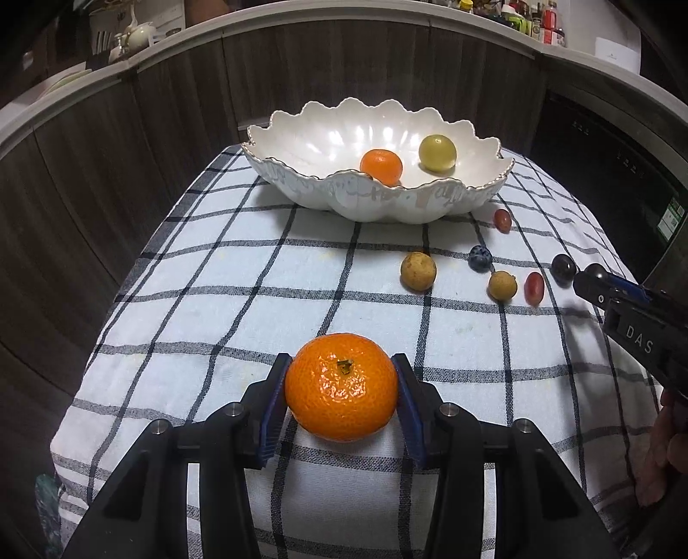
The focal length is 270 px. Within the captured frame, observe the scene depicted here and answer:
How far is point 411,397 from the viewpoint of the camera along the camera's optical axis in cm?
8.1

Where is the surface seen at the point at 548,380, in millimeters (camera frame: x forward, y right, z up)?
(131, 142, -59)

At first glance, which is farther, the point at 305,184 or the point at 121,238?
the point at 121,238

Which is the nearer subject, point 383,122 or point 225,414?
point 225,414

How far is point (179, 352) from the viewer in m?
0.152

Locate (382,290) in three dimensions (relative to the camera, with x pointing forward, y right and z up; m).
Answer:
(0.184, 0.030, 0.003)

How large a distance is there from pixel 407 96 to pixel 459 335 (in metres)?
0.757

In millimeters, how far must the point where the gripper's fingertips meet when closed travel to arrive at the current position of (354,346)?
37

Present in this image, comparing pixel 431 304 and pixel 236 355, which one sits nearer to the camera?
pixel 236 355

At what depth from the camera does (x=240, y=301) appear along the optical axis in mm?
178

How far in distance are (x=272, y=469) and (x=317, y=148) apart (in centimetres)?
34.7

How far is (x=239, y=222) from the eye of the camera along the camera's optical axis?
23.5 centimetres

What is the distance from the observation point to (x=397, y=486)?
0.104 metres

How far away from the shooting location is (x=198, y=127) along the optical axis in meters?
0.661

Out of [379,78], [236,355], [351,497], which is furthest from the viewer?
[379,78]

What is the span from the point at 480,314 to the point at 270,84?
2.654 feet

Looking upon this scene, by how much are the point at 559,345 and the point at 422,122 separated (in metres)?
0.332

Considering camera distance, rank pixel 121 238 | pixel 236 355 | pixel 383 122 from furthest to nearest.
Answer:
pixel 121 238
pixel 383 122
pixel 236 355

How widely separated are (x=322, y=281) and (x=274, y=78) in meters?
0.739

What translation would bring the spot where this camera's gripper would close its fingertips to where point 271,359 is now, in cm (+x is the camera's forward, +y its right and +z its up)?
(2.1, -4.1, -0.5)

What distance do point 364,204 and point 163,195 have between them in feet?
3.414

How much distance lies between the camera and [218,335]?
16.1cm

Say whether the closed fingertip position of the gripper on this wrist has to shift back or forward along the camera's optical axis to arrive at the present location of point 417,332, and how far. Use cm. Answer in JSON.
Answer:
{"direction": "forward", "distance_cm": 3.1}

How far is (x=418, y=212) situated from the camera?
17.9cm

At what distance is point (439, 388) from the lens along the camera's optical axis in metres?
0.137

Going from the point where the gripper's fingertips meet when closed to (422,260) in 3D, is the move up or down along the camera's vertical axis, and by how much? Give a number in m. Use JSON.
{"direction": "up", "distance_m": 0.057}

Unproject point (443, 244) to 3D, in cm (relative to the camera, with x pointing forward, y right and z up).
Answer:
(21.5, 9.0, 4.3)
